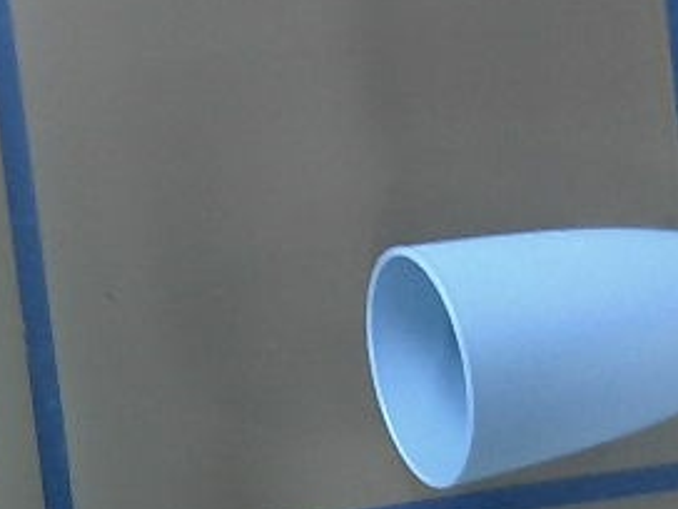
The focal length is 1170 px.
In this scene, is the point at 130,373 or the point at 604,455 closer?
the point at 130,373

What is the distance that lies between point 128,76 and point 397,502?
0.581 feet

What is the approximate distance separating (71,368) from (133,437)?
3.2cm

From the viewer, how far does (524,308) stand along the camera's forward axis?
356 millimetres

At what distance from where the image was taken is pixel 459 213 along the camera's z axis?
427mm

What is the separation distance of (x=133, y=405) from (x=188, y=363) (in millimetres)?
24

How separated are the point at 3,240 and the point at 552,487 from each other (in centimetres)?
21.3

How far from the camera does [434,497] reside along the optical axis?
0.417 meters

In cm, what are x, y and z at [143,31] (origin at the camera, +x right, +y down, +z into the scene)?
(-6.8, -7.7, 40.8)

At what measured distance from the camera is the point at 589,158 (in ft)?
1.440

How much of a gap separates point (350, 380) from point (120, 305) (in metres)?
0.085

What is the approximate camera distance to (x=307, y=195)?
41.6 cm

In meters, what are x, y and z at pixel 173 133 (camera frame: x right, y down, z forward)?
(-0.058, -0.042, 0.407)

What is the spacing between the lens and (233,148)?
0.411m

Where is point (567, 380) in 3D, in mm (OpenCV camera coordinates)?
(67, 38, 356)

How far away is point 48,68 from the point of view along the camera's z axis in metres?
0.400

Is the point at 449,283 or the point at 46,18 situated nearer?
the point at 449,283

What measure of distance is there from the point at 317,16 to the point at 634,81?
11.7 centimetres

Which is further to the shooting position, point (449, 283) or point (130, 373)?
point (130, 373)

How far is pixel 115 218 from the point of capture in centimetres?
40.0

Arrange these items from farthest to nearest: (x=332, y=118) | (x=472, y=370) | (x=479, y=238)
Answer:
(x=332, y=118) > (x=479, y=238) > (x=472, y=370)

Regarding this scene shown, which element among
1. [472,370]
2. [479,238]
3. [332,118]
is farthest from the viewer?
[332,118]

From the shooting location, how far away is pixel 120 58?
1.330 ft
